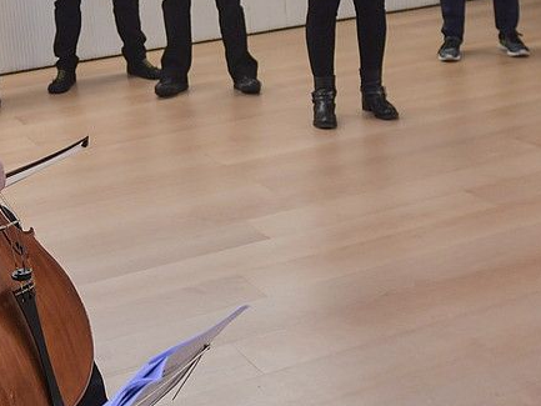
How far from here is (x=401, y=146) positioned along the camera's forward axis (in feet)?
15.4

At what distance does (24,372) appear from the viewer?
197cm

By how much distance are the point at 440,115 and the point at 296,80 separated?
1.06m

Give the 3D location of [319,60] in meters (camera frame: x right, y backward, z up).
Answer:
(0.20, -5.01, 0.58)

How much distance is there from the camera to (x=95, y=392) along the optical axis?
2.45 m

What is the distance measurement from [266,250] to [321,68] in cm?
148

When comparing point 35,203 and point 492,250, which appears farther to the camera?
point 35,203

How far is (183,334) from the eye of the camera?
3187 mm

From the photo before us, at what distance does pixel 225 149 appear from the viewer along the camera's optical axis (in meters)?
4.82

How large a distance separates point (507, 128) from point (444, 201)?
0.91 metres

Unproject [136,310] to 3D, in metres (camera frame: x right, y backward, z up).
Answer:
(-0.35, -3.35, -0.28)

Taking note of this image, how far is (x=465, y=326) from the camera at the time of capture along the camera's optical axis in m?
3.12

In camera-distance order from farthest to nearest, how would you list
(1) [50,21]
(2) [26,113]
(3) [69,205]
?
(1) [50,21], (2) [26,113], (3) [69,205]

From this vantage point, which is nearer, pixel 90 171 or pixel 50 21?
pixel 90 171

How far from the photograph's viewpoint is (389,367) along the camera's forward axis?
2.93 meters

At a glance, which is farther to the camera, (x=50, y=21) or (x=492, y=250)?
(x=50, y=21)

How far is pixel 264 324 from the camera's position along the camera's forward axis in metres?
3.23

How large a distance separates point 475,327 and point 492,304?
5.9 inches

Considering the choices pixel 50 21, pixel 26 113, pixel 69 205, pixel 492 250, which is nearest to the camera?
pixel 492 250

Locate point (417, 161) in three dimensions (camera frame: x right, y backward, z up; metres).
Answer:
(0.53, -4.48, 0.15)

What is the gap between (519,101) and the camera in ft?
17.1

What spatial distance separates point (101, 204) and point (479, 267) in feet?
4.63

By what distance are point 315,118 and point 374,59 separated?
34cm
